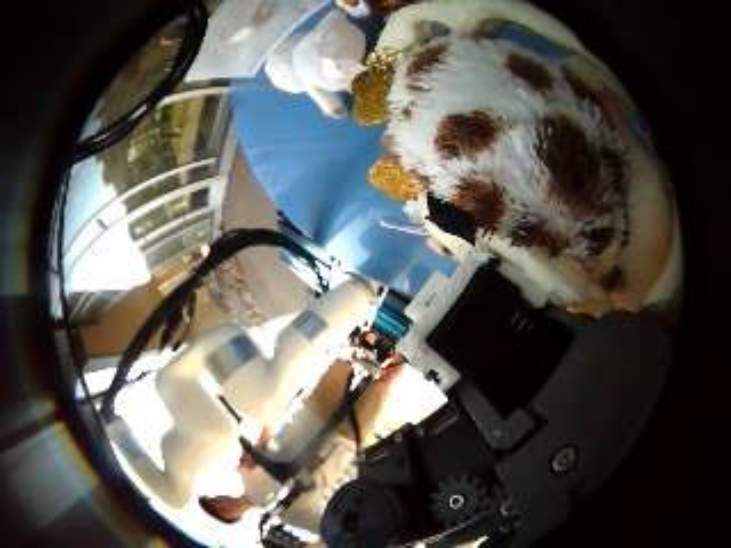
Which lies at a shorter distance from the camera: the spot at <375, 407> or the blue cloth seen at <286, 138>?
A. the spot at <375, 407> B. the blue cloth seen at <286, 138>
-> B
How far does the camera sit from the spot at <293, 204>?
A. 31.7 centimetres B. 59.1 centimetres C. 110.2 centimetres
-> A
Find the distance between the spot at <252, 218> and the camera.
A. 57.3 centimetres B. 108.3 centimetres C. 204.8 centimetres
-> C
Estimate the real-world distance between the spot at <272, 373> and the blue cloth seen at <286, 138>.
A. 77.3 centimetres B. 39.1 centimetres C. 108.7 centimetres D. 55.0 centimetres
-> B
depth from camera for the spot at <302, 334>
A. 17.8 centimetres B. 12.0 centimetres C. 26.5 centimetres
-> C
